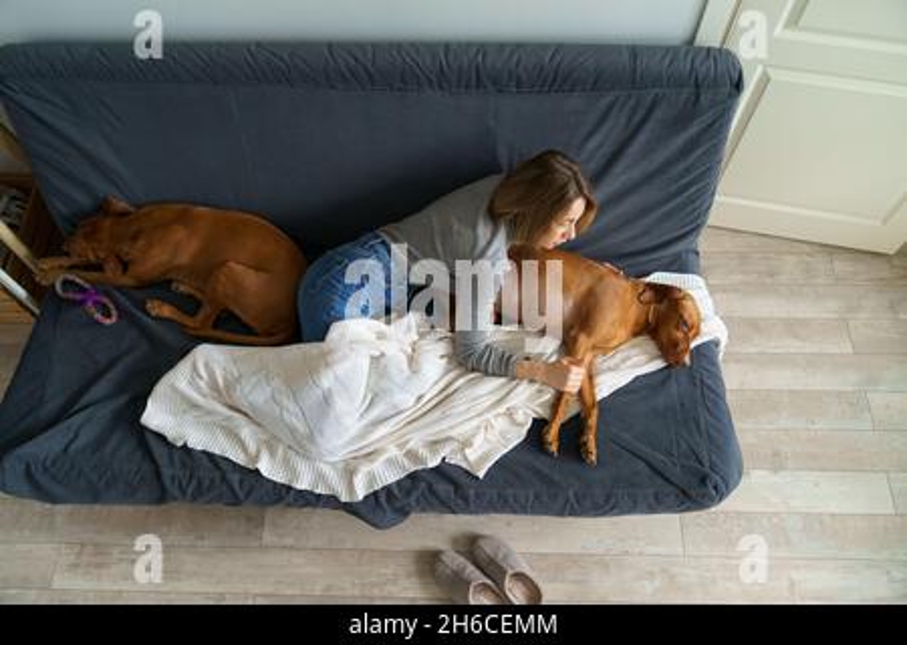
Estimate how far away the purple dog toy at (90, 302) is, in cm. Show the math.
Edges: (56, 278), (118, 319)
Real span ≈ 19.7 cm
Apparent span = √((118 - 56)² + (319 - 278)²) = 74 px
Focal length ≈ 690 px
Distance from the camera = focal length · real span / apparent span = 690 · 19.7 / 74 = 183.7 cm
